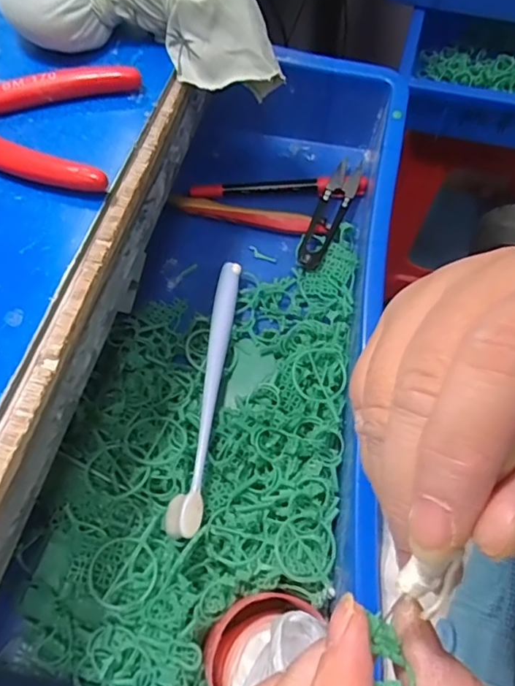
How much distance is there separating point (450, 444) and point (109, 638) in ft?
0.859

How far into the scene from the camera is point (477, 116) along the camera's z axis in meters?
0.571

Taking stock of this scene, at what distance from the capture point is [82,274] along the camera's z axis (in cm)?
23.7

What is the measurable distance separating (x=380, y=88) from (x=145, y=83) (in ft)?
0.606

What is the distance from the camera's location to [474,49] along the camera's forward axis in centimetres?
65.4

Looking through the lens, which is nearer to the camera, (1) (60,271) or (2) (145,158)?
(1) (60,271)

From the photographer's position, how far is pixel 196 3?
0.264 m

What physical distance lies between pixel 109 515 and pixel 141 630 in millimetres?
63

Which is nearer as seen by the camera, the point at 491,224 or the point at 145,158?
the point at 145,158

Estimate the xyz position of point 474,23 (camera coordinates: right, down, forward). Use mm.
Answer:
(251, -370, 597)

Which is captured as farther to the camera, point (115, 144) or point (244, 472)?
point (244, 472)

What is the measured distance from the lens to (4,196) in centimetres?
25.3

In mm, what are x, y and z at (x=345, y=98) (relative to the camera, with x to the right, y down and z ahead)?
(67, -185, 395)

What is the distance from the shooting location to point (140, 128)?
26.7cm

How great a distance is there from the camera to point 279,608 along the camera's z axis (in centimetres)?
29.1

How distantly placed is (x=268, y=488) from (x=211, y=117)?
0.951ft

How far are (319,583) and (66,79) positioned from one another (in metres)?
0.296

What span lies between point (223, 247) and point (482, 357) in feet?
1.058

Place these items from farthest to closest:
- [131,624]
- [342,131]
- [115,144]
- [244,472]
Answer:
[342,131], [244,472], [131,624], [115,144]

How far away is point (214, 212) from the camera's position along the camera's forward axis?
40.4 cm

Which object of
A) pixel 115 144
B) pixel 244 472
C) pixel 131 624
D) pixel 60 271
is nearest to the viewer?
pixel 60 271

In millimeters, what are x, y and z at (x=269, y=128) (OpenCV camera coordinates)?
(10, -177, 437)

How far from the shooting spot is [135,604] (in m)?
0.296
